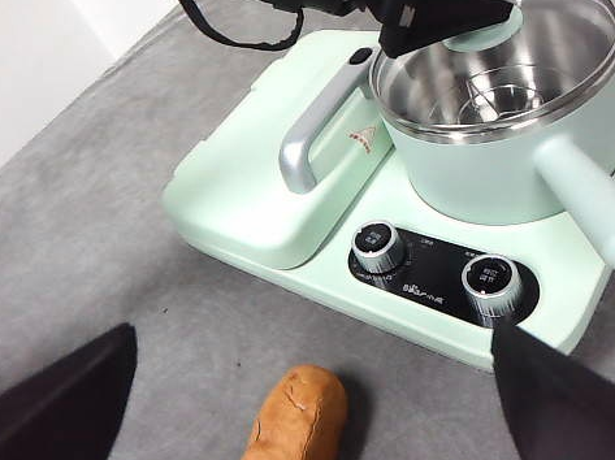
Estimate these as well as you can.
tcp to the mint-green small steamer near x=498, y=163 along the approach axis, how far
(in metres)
0.234m.
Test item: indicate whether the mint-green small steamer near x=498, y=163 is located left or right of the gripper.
Right.
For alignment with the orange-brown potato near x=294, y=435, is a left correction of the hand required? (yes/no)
Yes.
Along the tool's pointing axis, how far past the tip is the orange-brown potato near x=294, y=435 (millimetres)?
183mm.
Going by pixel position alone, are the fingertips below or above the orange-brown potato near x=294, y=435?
Above.
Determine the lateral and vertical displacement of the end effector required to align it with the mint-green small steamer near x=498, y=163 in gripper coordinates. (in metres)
Right 0.111m, then down 0.036m.
